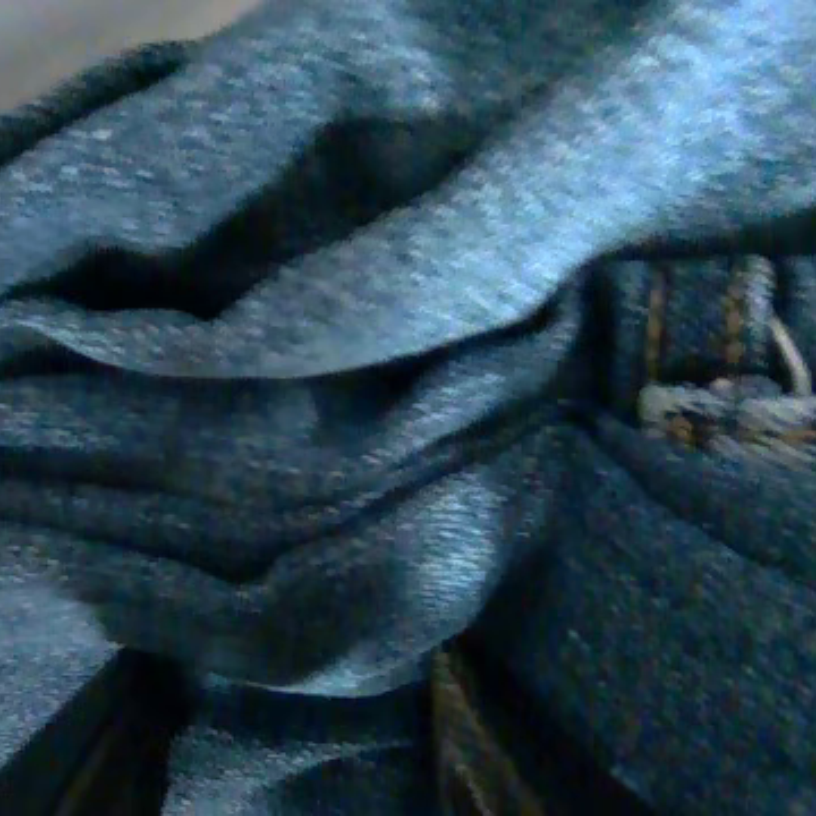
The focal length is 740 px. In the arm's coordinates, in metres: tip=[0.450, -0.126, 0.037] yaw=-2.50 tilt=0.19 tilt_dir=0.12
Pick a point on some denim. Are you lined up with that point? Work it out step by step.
Denim: pixel (304, 388)
Spot straight below the gripper: (300, 670)
Error right in the image ≈ -0.001 m
Error up in the image ≈ 0.037 m
Image right, in the arm's axes = (cos(yaw), sin(yaw)) = (cos(-2.50), sin(-2.50)) = (-0.801, -0.598)
Image up, in the arm's axes = (-sin(yaw), cos(yaw)) = (0.598, -0.801)
Move = error right × image right + error up × image up = -0.001 × (-0.801, -0.598) + 0.037 × (0.598, -0.801) = (0.023, -0.029) m
Target = tip + move = (0.450, -0.126) + (0.023, -0.029) = (0.473, -0.155) m
Distance to move = √(0.023² + (-0.029)²) = 0.037 m
Lined up (within 0.02 m)? 0.037 ≥ 0.02, so no
